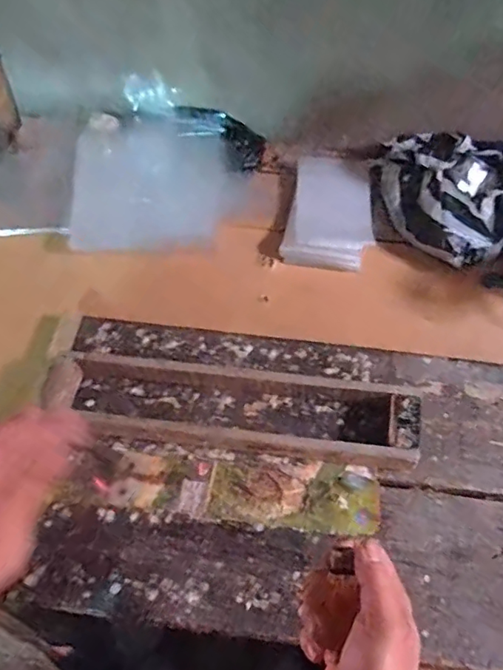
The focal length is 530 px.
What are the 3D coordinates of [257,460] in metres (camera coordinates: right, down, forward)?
(0.008, 0.144, 0.594)

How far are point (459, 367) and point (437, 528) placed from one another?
20.5 centimetres

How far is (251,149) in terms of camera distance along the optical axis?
89.4cm

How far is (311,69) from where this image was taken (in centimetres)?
81.0

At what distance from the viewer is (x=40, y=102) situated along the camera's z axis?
92.7 cm

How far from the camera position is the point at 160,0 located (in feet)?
2.570

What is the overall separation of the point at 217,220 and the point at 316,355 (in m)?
0.278

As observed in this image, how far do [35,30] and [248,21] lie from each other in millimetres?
320

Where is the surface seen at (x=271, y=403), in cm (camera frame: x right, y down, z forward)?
(2.5, 8.4, 63.5)

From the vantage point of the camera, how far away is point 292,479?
0.580 metres

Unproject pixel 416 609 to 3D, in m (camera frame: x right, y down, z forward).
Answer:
(0.167, 0.278, 0.501)

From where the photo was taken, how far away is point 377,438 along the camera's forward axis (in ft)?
1.933

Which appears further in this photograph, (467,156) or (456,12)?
(467,156)

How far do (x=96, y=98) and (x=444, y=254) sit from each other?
1.987 ft

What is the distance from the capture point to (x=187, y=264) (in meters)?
0.776

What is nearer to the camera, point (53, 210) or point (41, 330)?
point (41, 330)

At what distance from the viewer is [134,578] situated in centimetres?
54.1

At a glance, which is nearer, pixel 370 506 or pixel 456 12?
pixel 370 506

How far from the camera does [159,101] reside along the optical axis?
89.7cm

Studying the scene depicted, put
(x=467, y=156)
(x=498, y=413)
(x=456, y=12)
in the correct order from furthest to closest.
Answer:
(x=467, y=156)
(x=456, y=12)
(x=498, y=413)

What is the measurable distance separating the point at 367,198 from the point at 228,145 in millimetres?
243

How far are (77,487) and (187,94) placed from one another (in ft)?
2.076

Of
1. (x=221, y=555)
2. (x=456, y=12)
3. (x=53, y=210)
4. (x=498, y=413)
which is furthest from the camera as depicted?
(x=53, y=210)
